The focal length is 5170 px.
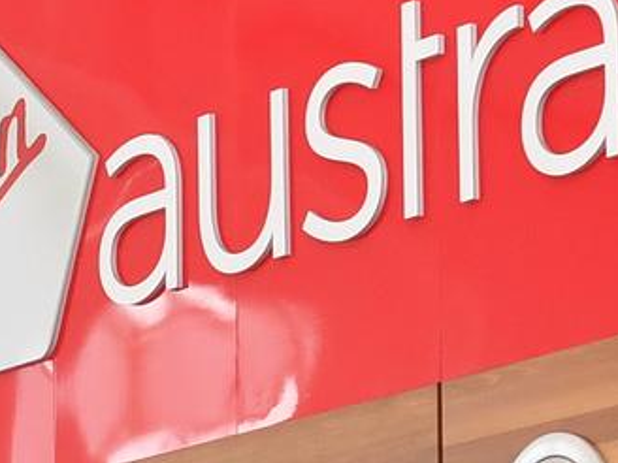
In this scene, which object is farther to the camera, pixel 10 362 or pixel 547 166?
pixel 10 362

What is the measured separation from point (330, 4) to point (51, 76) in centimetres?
139

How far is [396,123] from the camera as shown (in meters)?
10.9

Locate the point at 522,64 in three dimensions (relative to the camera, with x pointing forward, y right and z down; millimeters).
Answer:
(10460, 433, -337)

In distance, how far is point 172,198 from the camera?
1177cm

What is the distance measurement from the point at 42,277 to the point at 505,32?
2.16m

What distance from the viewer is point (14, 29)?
12685 millimetres

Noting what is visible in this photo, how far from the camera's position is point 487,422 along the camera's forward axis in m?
10.4

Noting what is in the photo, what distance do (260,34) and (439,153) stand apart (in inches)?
35.0

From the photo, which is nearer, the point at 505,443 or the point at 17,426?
the point at 505,443

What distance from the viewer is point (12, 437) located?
12.4 meters

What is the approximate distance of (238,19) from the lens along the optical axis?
38.1 ft

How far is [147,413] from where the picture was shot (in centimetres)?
1176

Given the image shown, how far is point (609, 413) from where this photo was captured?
9.98 m

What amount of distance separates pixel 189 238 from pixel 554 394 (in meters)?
1.76

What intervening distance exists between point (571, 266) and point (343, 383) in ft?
3.19

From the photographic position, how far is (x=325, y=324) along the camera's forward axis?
11.1 metres

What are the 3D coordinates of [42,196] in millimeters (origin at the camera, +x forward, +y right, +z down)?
(12404, -639, -84)

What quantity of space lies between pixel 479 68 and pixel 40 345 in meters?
2.04

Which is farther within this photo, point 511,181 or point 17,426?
point 17,426

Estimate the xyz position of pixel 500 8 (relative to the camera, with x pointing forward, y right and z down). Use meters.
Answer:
(10.59, 0.39, -0.46)
